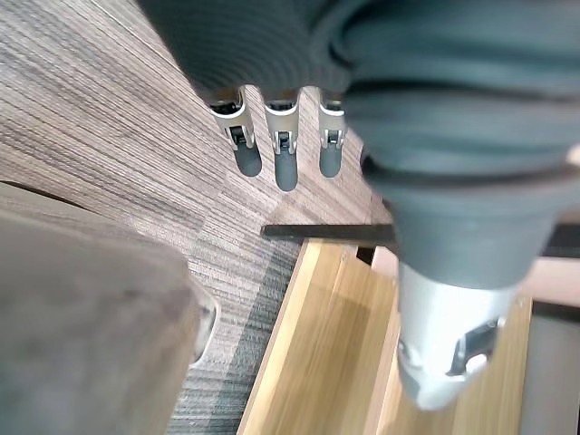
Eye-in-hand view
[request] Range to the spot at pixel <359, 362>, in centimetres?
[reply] Maybe 51 centimetres.
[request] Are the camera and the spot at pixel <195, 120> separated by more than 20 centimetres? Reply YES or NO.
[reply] YES
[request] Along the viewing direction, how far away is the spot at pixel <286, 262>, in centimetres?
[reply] About 54 centimetres.
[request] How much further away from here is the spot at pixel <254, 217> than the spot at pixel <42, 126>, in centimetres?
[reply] Looks like 19 centimetres.
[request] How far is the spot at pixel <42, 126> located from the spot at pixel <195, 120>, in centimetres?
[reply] Around 18 centimetres.
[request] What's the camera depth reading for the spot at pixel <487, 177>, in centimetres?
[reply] It's roughly 4 centimetres from the lens.
